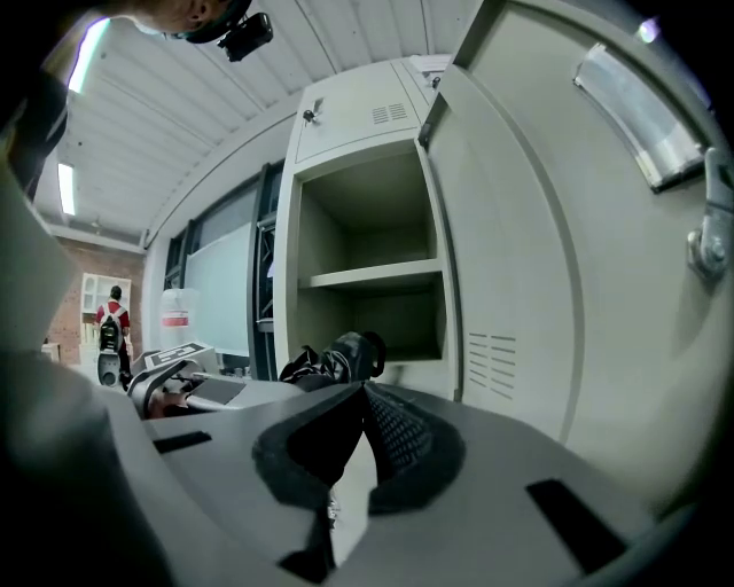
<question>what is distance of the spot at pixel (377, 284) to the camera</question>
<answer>359 millimeters.</answer>
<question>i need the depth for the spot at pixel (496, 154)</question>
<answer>106 millimeters.</answer>
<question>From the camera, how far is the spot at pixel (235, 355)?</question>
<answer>1249 millimeters.</answer>
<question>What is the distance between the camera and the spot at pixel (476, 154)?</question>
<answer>131 millimeters.</answer>
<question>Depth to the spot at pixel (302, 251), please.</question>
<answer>337 millimeters.</answer>
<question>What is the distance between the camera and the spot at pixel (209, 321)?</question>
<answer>1383 millimeters.</answer>
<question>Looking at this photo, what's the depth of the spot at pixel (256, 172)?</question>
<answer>1408 millimeters.</answer>
